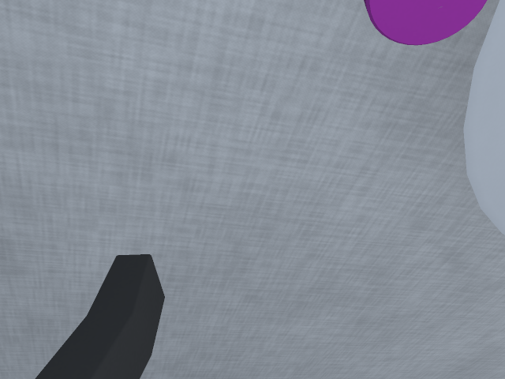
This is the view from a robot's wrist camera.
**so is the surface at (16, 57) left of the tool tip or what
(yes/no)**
Yes.

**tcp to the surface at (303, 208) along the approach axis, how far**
Roughly 2.3 inches.

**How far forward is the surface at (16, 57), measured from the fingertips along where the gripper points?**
Roughly 1.5 inches.

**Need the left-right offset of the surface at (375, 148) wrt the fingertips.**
Right: 0.5 inches.

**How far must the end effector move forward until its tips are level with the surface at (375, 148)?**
Roughly 2.1 inches.

